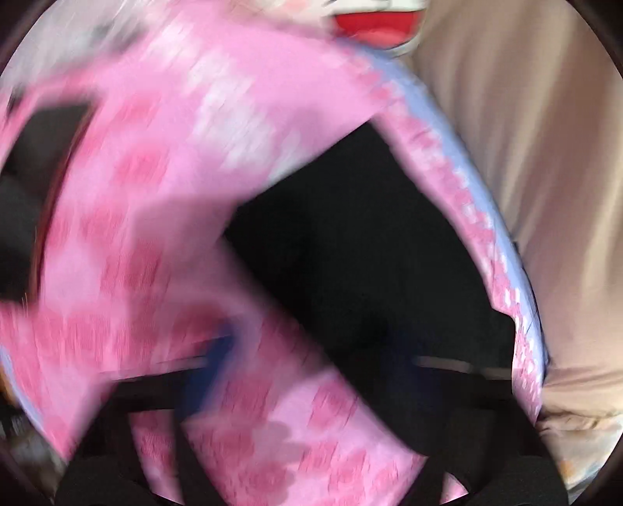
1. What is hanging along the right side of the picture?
It is a beige, curtain-like piece of fabric with soft vertical folds.
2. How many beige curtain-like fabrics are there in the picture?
There is one beige curtain-like fabric.
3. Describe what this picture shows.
A blurry view from above shows a dark piece of cloth lying on a pink patterned bedspread, with a dark flat object at the left, beige fabric at the right and parts of a black gripper at the bottom.
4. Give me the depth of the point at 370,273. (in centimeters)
I'd estimate 14.9 cm.
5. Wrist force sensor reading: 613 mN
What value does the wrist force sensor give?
613 mN
